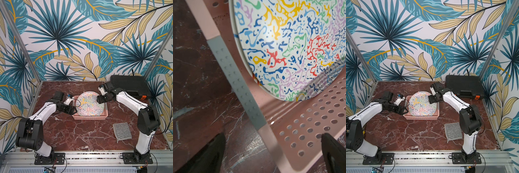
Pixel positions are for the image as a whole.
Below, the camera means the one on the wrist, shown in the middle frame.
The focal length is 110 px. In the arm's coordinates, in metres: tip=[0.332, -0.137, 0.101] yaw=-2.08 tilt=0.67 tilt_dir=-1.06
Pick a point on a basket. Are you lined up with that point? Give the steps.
Basket: at (196, 2)
Spot straight below the gripper: (271, 136)
Error right in the image ≈ -0.061 m
Error up in the image ≈ 0.100 m
Image right, in the arm's axes = (cos(yaw), sin(yaw)) = (cos(-2.08), sin(-2.08)) = (-0.487, -0.873)
Image up, in the arm's axes = (-sin(yaw), cos(yaw)) = (0.873, -0.487)
Move = error right · image right + error up · image up = -0.061 · (-0.487, -0.873) + 0.100 · (0.873, -0.487) = (0.117, 0.005) m
Target = tip + move = (0.332, -0.137) + (0.117, 0.005) = (0.449, -0.132) m
Distance to move = √(0.117² + 0.005²) = 0.117 m
Lined up (within 0.02 m)? 0.117 ≥ 0.02, so no
